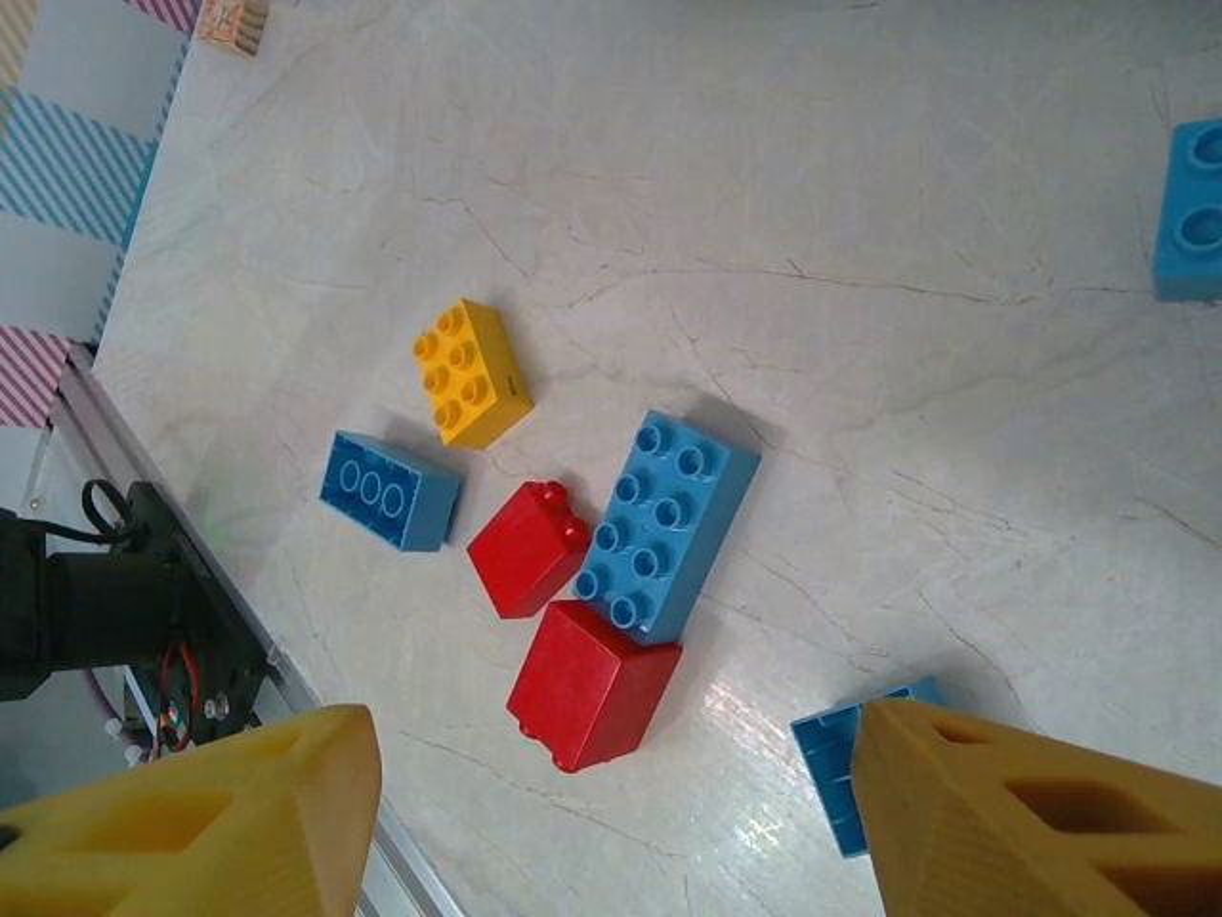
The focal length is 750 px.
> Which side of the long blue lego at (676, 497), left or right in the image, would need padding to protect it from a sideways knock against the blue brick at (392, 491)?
Left.
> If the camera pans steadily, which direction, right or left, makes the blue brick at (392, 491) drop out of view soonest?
Right.
